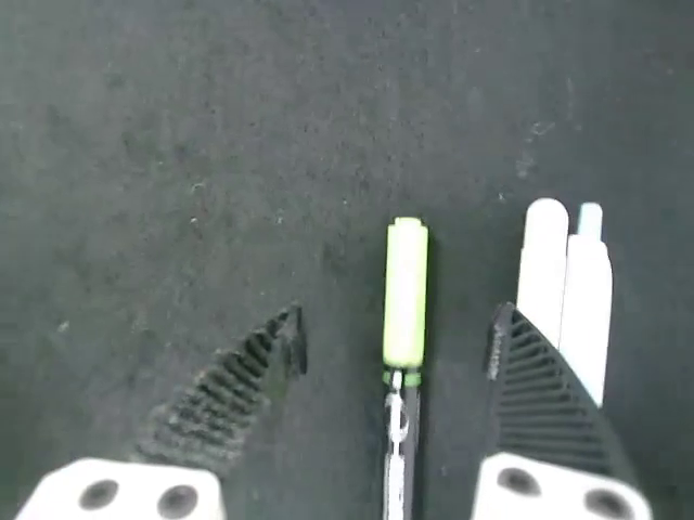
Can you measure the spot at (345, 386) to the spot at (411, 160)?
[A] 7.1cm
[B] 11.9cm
A
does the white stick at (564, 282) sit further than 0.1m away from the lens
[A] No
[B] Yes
B
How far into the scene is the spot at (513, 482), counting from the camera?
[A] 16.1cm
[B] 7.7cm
B
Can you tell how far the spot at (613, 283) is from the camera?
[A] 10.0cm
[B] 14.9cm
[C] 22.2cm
B
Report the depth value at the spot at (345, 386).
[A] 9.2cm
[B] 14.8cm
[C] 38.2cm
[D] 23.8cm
B
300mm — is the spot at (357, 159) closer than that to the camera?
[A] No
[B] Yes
B
